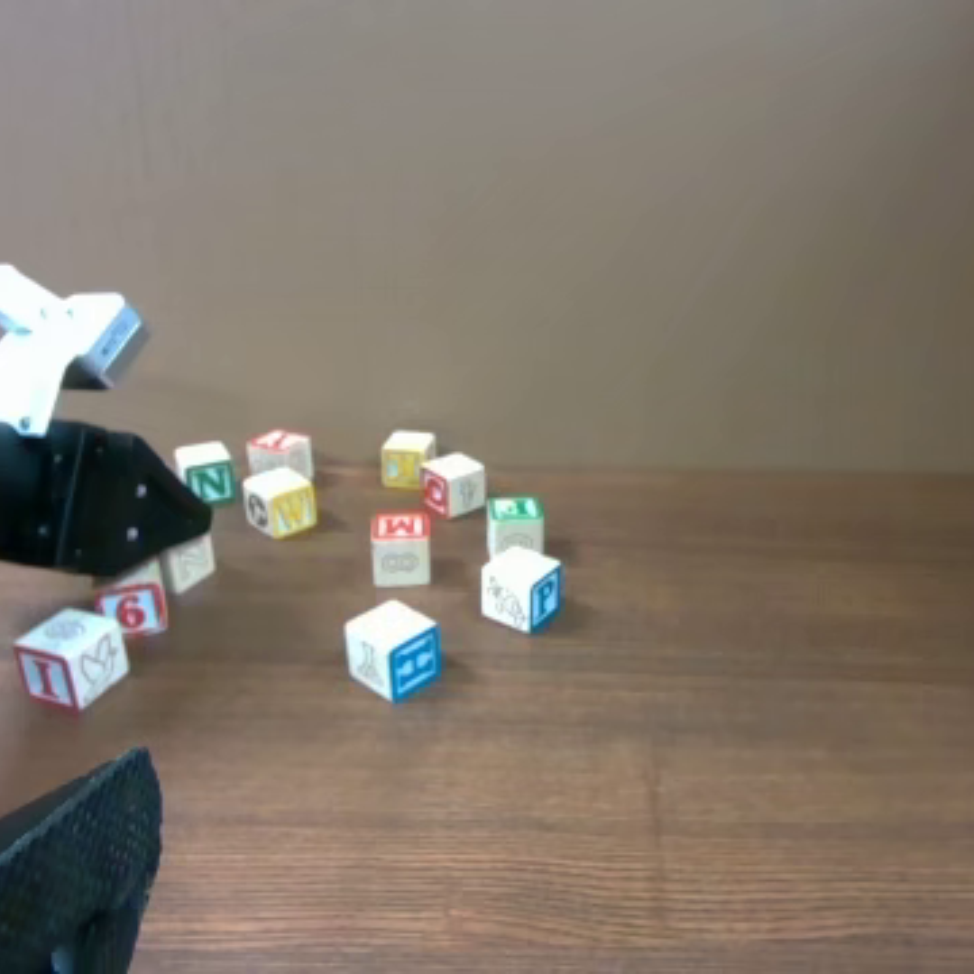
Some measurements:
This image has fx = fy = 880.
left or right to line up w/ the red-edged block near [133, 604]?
left
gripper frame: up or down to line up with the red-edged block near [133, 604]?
down
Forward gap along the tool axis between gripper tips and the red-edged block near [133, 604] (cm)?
29.1
